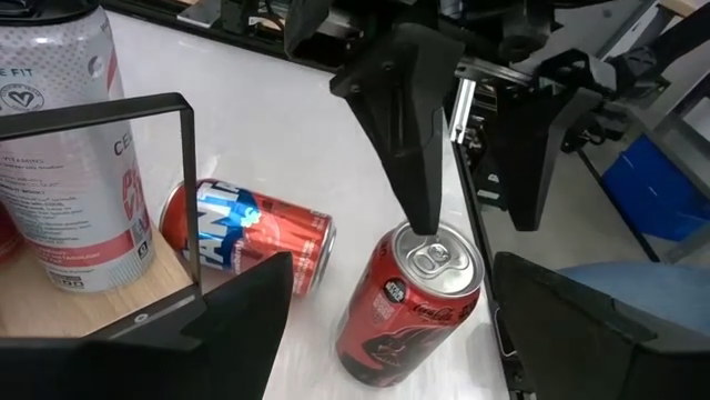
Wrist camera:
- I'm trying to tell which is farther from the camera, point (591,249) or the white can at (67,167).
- point (591,249)
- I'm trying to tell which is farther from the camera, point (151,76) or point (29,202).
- point (151,76)
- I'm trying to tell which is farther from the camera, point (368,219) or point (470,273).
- point (368,219)
